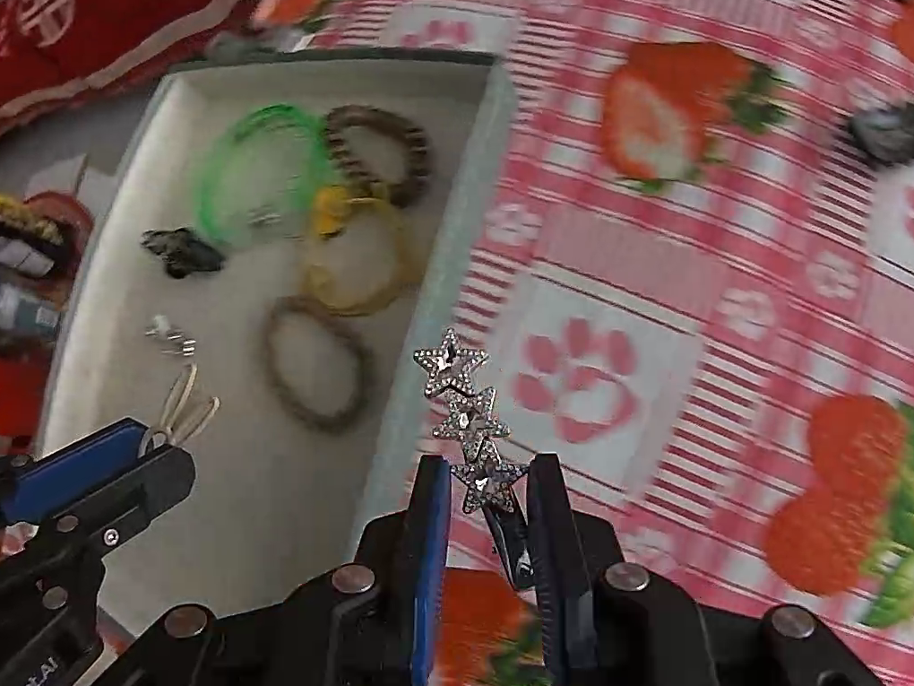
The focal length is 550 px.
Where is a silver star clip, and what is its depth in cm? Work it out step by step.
Position in the image: (452, 364)
Edges: (444, 333), (461, 394)
Size in pixels = √((461 - 444)² + (394 - 333)²) = 63 px
Actual size ≈ 1.5 cm
Depth = focal length · actual size / size in pixels = 550 · 1.5 / 63 = 13.1 cm
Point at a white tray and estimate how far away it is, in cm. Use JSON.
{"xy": [282, 501], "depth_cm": 21.4}
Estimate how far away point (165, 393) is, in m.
0.243
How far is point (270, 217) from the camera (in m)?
0.241
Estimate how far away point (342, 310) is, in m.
0.221
